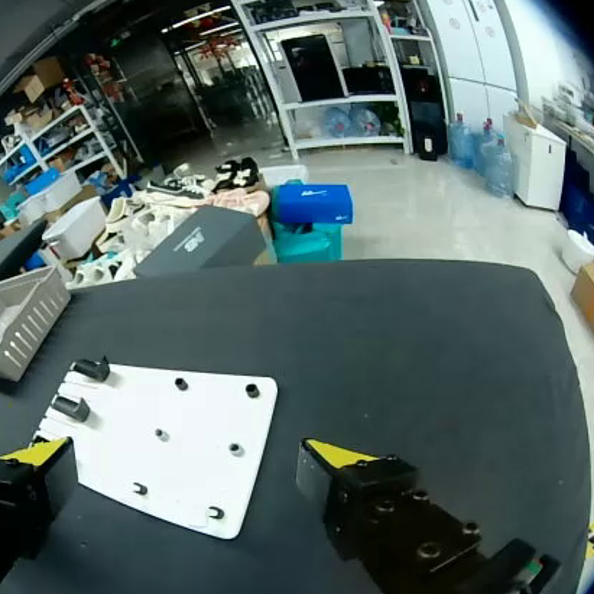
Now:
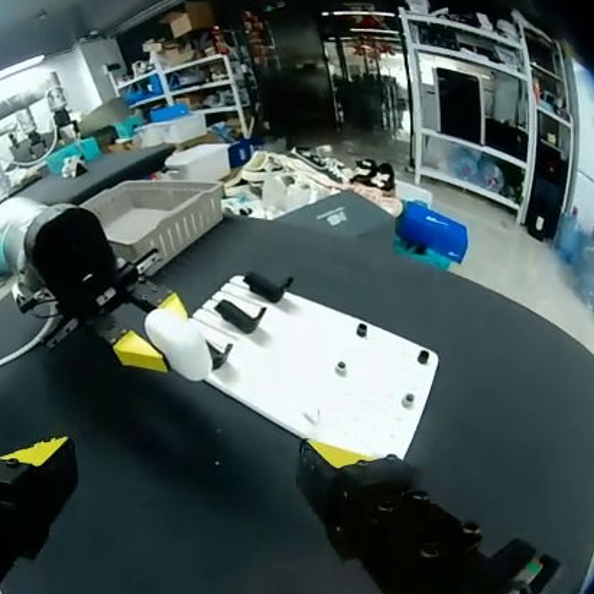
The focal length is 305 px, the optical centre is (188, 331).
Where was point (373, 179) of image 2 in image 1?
[235, 180]
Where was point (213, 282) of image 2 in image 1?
[59, 374]
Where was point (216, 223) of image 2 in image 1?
[64, 305]
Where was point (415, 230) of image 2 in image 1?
[294, 211]
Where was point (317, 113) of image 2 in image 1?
[185, 128]
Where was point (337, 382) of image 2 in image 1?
[161, 447]
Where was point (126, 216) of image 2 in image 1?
[1, 318]
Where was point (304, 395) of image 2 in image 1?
[133, 469]
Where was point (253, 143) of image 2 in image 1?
[131, 181]
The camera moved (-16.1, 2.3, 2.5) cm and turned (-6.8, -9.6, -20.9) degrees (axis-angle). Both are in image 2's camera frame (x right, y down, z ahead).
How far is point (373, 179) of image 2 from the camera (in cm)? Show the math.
Match in image 1: (235, 180)
Lens distortion: too large to triangulate
Estimated depth ≈ 98.1 cm
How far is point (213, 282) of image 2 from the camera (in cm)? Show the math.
Match in image 1: (59, 374)
Lens distortion: too large to triangulate
Estimated depth ≈ 45.6 cm
